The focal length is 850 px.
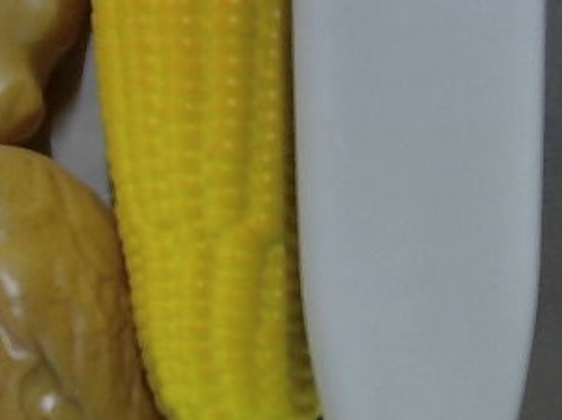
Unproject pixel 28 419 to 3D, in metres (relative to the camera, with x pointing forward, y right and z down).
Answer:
(0.154, -0.045, 0.038)

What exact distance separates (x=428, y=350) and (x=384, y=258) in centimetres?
1.3

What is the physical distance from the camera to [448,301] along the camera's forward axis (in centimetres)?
10.7

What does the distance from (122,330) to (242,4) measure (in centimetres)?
6.3

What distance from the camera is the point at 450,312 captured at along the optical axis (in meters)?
0.11

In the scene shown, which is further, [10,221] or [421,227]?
[10,221]

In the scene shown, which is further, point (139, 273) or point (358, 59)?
point (139, 273)

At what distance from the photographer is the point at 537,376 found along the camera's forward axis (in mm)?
177

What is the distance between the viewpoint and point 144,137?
0.503ft

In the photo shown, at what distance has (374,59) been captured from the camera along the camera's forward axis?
0.353 feet

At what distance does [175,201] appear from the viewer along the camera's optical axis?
5.95 inches

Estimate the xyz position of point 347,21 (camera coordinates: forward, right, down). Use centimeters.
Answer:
(10.8, 0.8, -2.3)

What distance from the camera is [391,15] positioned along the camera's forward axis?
0.351 feet

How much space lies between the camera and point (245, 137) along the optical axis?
14.8 centimetres

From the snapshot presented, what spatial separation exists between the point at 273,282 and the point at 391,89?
5.2 cm

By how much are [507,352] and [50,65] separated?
12.6 cm

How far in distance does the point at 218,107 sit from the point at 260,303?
0.03 m

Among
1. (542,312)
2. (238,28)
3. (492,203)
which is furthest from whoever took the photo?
(542,312)

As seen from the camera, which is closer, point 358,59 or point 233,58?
point 358,59

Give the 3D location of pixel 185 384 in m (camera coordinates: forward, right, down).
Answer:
(0.154, -0.017, 0.032)

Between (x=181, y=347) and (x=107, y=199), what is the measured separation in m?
0.06

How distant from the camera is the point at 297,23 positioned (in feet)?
0.37

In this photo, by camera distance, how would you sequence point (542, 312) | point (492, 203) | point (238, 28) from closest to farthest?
point (492, 203) < point (238, 28) < point (542, 312)
